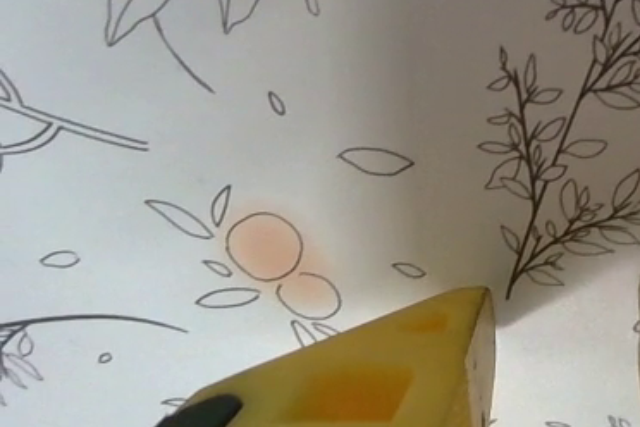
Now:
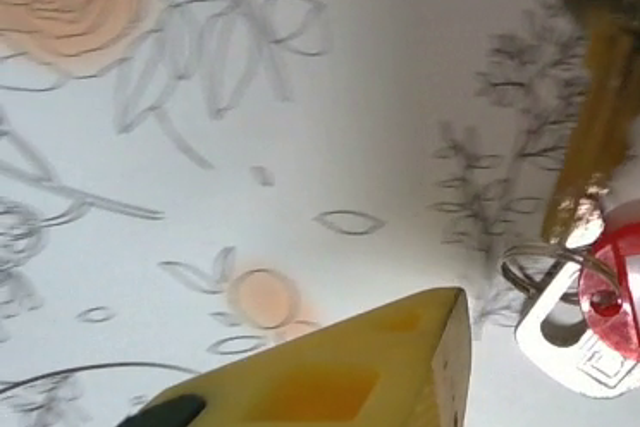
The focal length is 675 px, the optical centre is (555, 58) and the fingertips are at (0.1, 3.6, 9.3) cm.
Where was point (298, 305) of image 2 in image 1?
[304, 255]
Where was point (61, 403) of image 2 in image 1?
[9, 359]
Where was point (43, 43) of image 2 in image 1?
out of view
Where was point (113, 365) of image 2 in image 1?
[76, 317]
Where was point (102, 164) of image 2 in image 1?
[80, 82]
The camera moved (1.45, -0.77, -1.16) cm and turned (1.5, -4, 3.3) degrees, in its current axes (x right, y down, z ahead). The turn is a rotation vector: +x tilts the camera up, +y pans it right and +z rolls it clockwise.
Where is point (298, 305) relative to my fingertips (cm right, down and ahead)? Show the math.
Match in image 1: (304, 255)
Lens distortion: small
Without the rotation = (304, 255) rotated by (-1.5, 4, -3.3) degrees = (367, 282)
Disparity in x = 367 − 298 = 69 px
Pixels from centre = 367 − 555 = -188 px
Depth = (focal length × move right − pixels from centre × move ahead) / disparity = (675 × 1.45 − (-188) × (-1.16)) / 69 = (978.75 − 218.08) / 69 = 760.67 / 69 = 11.0 cm
Right of the camera = (x − centre x) × depth / focal length = (298 − 555) × 11.0 / 675 = -4.2 cm
Down from the camera = (y − centre y) × depth / focal length = (305 − 58) × 11.0 / 675 = 4.0 cm
Offset = (right, down, depth) − fingertips = (-4.2, 4.0, 11.0) − (0.1, 3.6, 9.3) = (-4.3, 0.4, 1.7) cm
Between the fingers? maybe
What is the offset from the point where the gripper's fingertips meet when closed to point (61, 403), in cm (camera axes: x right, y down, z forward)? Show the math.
Match in image 1: (9, 359)
Lens distortion: small
Without the rotation = (9, 359) rotated by (-1.5, 4, -3.3) degrees = (94, 393)
Disparity in x = 94 − 61 = 33 px
Pixels from centre = 94 − 555 = -461 px
Depth = (focal length × move right − pixels from centre × move ahead) / disparity = (675 × 1.45 − (-461) × (-1.16)) / 33 = (978.75 − 534.76) / 33 = 443.99 / 33 = 13.5 cm
Right of the camera ≈ -10.0 cm
Down from the camera ≈ 7.0 cm
Offset = (right, down, depth) − fingertips = (-10.0, 7.0, 13.5) − (0.1, 3.6, 9.3) = (-10.1, 3.4, 4.2) cm
Between the fingers? no
